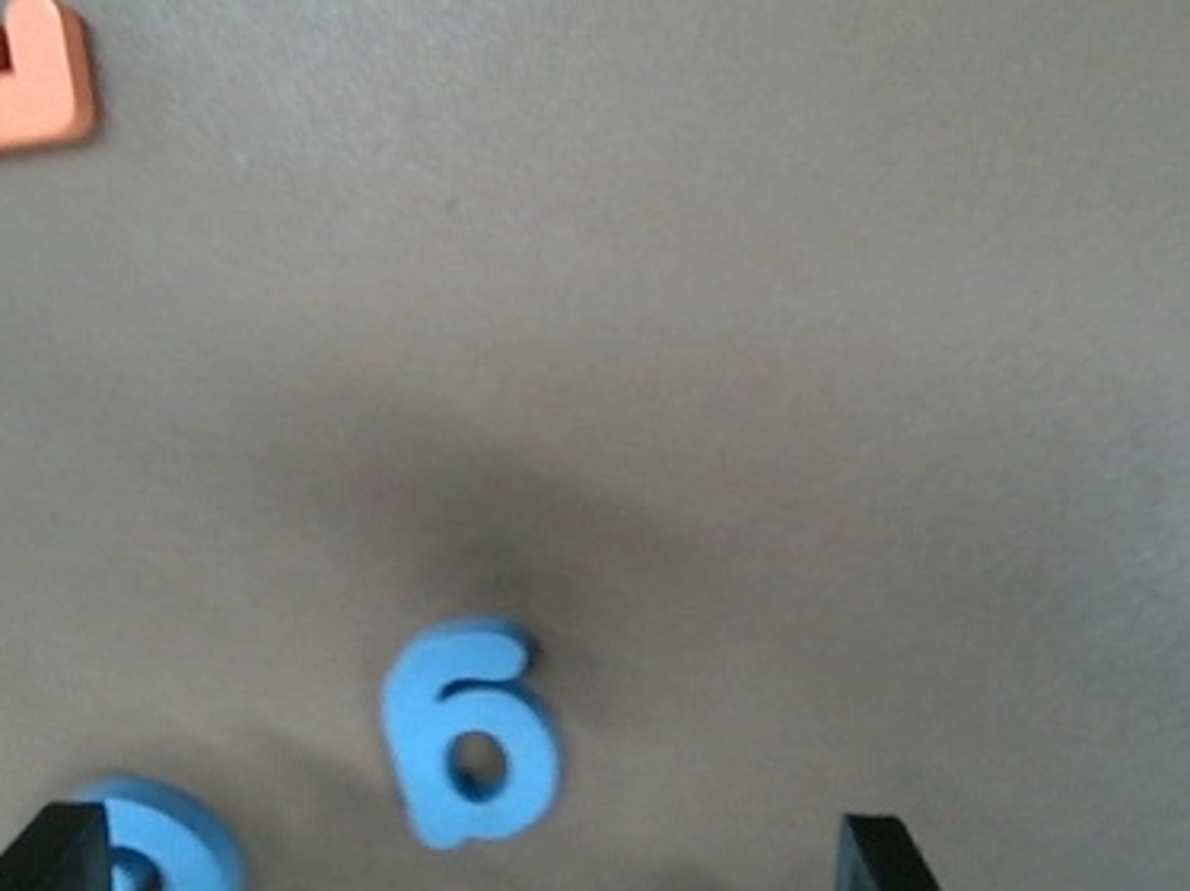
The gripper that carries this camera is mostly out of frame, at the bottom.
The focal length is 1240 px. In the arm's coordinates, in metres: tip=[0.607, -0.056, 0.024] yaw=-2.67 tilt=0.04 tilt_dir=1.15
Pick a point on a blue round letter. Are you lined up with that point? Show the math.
Blue round letter: pixel (157, 879)
Spot straight below the gripper: (490, 798)
Offset right in the picture: about -0.055 m
Offset up in the picture: about -0.017 m
Picture right, in the arm's axes = (cos(yaw), sin(yaw)) = (cos(-2.67), sin(-2.67)) = (-0.891, -0.454)
Picture up, in the arm's axes = (-sin(yaw), cos(yaw)) = (0.454, -0.891)
Move = offset right * picture right + offset up * picture up = -0.055 * (-0.891, -0.454) + (-0.017) * (0.454, -0.891) = (0.041, 0.040) m
Goal = tip + move = (0.607, -0.056) + (0.041, 0.040) = (0.648, -0.016) m
Length of the move = sqrt(0.041^2 + 0.040^2) = 0.057 m
Lined up (within 0.02 m)? 0.057 >= 0.02, so no
